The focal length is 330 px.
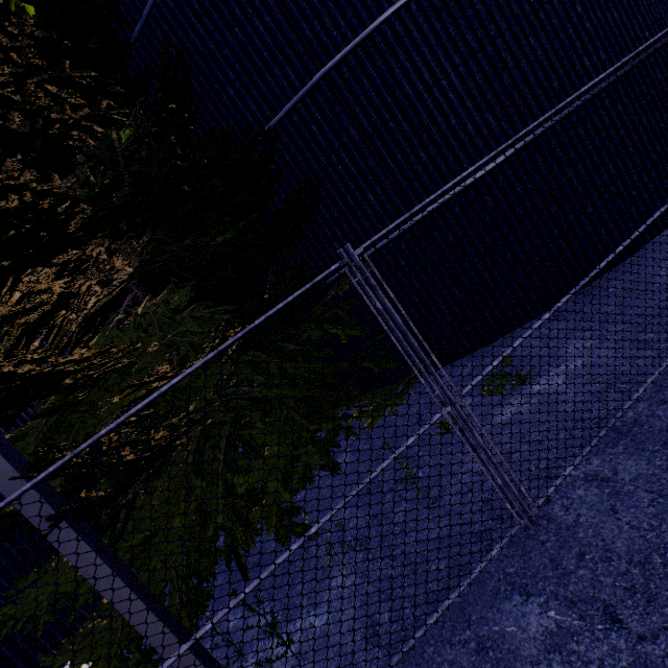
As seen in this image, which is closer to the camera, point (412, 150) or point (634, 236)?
point (634, 236)

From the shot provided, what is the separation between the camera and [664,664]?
2.01 metres

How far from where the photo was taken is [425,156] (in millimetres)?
6168

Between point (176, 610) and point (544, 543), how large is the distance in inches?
149

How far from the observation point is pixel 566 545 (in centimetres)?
288

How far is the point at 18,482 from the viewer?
2.67 meters

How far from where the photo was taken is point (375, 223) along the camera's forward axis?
666 centimetres

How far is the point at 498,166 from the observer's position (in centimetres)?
611

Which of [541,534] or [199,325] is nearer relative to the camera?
[541,534]

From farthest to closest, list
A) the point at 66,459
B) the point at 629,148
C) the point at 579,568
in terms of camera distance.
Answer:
the point at 629,148 → the point at 579,568 → the point at 66,459

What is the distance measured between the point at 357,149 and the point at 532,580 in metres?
6.66

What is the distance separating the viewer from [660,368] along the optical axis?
3691 millimetres

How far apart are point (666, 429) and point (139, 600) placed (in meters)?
5.07

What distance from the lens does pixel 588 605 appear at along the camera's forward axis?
8.05 feet

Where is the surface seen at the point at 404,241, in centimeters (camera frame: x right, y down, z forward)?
(140, -184, 664)

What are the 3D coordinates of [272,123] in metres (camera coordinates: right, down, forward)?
(-1.18, -4.06, 6.44)

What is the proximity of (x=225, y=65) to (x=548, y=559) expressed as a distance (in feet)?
28.7

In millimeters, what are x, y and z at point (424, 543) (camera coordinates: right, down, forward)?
(1022, 2368, 3779)

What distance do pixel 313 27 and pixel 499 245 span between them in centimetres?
513

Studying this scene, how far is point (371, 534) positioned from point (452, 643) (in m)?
1.69

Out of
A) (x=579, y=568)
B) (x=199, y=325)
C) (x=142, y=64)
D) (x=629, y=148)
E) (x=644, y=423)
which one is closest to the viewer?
(x=579, y=568)

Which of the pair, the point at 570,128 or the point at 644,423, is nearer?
the point at 644,423

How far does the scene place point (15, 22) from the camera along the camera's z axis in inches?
174
